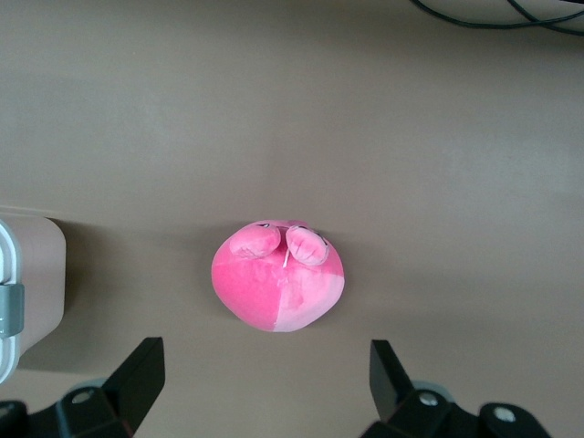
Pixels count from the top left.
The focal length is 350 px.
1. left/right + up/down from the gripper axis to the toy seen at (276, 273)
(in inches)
0.3 inches left / 1.4 inches down
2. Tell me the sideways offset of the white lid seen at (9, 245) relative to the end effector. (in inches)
13.1 inches left
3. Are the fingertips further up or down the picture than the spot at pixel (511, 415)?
up
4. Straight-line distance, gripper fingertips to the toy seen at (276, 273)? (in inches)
10.6 inches
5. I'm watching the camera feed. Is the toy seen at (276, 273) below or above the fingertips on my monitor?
above
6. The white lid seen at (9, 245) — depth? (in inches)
16.8 inches
